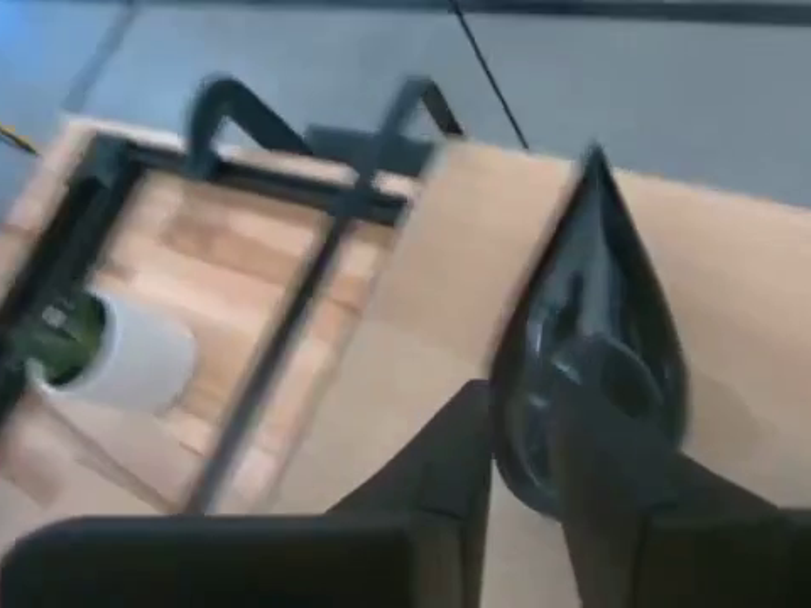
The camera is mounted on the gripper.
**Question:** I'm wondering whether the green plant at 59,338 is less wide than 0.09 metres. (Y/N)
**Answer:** Y

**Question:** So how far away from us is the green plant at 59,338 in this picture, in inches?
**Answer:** 14.3 inches

